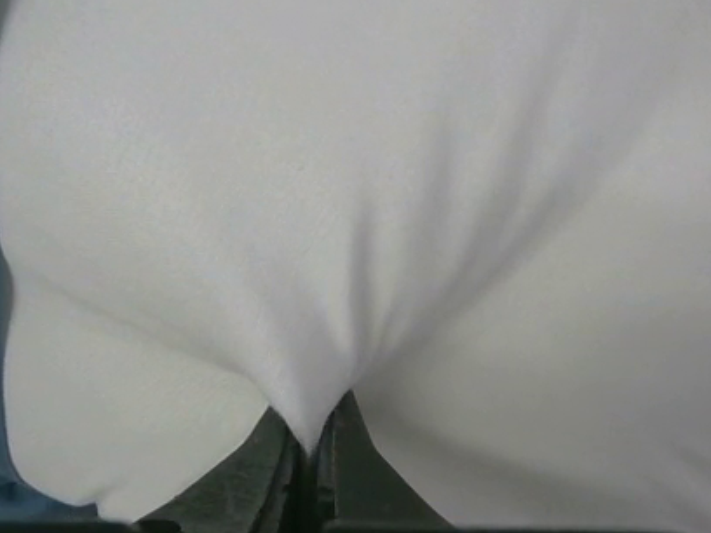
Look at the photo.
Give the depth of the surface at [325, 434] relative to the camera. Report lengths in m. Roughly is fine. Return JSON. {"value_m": 0.11}
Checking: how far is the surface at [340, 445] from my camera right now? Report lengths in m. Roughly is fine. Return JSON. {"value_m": 0.10}
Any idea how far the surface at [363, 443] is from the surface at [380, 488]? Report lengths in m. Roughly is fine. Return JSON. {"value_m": 0.02}
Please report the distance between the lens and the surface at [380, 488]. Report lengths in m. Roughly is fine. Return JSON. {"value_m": 0.09}
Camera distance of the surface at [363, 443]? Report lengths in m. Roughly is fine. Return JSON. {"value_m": 0.11}
